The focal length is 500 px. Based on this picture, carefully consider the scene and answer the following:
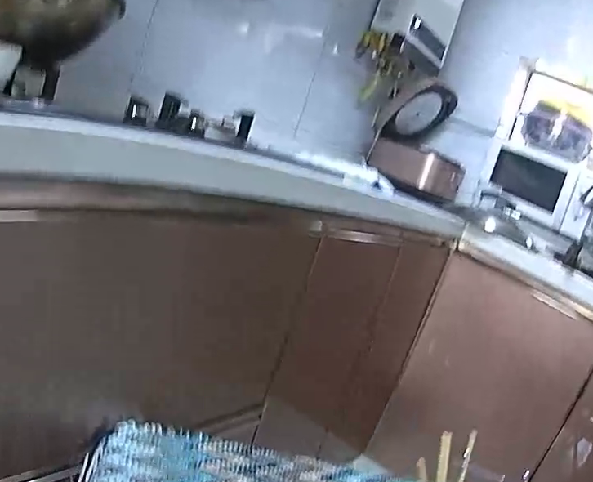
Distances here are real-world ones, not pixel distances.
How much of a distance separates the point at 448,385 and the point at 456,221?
0.422 metres

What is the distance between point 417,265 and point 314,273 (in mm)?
408

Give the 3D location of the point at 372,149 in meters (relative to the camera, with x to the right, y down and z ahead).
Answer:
(0.255, -0.321, 1.694)

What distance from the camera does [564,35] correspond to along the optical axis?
62.78 inches

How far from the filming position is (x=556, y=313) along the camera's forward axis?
1.077m

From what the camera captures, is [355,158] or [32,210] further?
[355,158]

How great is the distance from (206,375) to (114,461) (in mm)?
195

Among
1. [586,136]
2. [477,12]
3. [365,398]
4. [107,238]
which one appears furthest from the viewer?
[477,12]

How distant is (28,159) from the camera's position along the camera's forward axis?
36.5 cm

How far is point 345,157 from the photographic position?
5.702ft

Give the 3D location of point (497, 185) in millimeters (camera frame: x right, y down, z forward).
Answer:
(710, -226, 1696)

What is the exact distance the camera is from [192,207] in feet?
1.765

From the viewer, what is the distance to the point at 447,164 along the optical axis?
159.3 centimetres

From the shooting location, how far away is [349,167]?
1.092 m

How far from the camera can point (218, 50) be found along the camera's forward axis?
3.884 feet

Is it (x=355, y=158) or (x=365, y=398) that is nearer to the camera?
(x=365, y=398)

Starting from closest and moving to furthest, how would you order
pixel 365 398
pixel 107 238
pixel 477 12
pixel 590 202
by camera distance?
pixel 107 238 < pixel 365 398 < pixel 590 202 < pixel 477 12

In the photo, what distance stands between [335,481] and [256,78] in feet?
3.478

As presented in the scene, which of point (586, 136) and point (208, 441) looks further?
point (586, 136)

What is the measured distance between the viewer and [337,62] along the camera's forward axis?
1537mm

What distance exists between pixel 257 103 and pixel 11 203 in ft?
3.440

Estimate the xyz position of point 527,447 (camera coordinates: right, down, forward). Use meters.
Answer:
(0.588, 0.481, 1.082)

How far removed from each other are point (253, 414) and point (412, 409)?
64.2 cm
